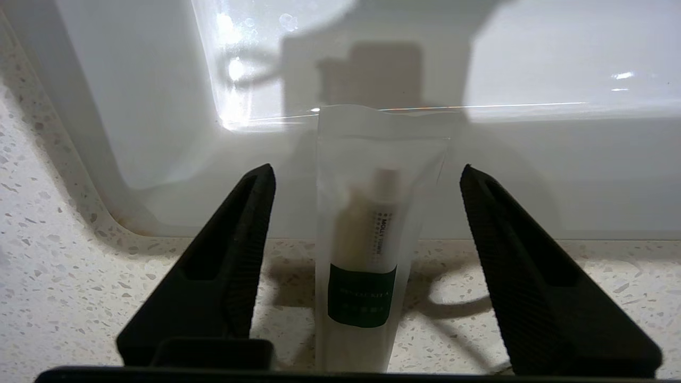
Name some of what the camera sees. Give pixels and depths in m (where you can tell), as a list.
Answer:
- speckled counter (64, 276): 0.156 m
- green band (362, 294)
- white sink (159, 106): 0.174 m

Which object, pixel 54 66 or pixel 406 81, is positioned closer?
pixel 54 66

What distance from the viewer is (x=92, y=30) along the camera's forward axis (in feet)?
0.432

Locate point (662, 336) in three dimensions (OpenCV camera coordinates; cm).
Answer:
(14.3, 6.3, 15.3)

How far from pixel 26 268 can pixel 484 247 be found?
0.191 meters

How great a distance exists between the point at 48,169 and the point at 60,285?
65mm

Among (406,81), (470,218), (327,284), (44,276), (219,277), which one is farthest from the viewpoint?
(406,81)

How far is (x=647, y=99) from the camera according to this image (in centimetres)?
22.0

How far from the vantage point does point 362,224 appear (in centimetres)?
11.5

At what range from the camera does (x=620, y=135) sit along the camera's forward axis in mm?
207

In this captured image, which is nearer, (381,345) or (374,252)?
(374,252)

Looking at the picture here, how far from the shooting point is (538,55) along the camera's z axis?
212 mm

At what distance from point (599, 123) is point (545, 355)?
0.686ft

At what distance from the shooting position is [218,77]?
22.2 cm

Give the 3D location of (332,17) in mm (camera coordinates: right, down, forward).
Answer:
(-5, -108, 209)

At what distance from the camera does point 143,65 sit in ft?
0.522

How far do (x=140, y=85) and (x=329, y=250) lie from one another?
11.7 centimetres

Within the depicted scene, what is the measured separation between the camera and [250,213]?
0.306 feet
